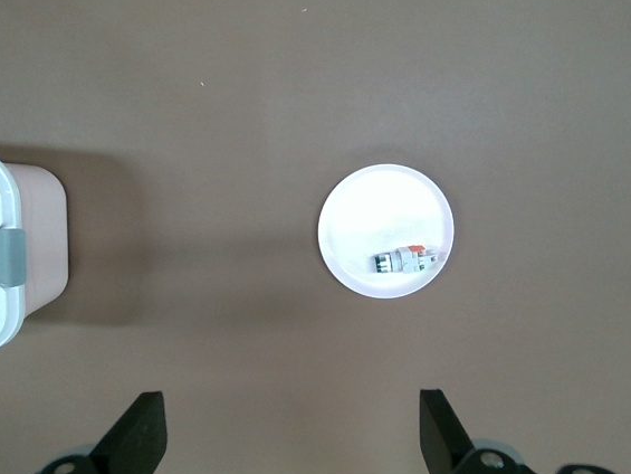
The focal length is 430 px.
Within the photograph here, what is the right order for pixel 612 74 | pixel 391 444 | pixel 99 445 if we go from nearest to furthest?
pixel 99 445 < pixel 612 74 < pixel 391 444

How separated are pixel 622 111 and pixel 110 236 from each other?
726 mm

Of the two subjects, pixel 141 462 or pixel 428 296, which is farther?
pixel 428 296

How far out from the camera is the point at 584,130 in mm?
570

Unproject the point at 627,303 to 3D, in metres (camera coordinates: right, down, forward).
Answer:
(0.443, 0.094, 0.602)

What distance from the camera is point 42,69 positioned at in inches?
23.38

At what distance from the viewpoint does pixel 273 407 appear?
0.65 m

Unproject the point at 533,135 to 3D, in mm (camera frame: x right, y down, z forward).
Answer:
(293, -136, 575)

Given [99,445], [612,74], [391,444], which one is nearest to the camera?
[99,445]

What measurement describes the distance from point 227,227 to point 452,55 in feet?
1.26

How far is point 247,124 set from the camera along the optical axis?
1.942 feet

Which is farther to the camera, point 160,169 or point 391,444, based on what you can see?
point 391,444

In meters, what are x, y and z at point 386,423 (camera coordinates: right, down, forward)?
(0.108, 0.281, 0.646)

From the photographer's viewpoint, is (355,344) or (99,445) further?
(355,344)

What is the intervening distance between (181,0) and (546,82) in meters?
0.49

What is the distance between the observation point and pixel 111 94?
1.951 ft

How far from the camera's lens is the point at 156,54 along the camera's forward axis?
1.915ft

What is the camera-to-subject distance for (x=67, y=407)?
668 mm

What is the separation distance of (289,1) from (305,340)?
1.526 feet

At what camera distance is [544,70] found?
56.2 cm

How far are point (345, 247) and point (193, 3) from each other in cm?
38.3

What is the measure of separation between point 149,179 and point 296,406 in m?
0.40

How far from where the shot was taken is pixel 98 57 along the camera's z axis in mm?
588
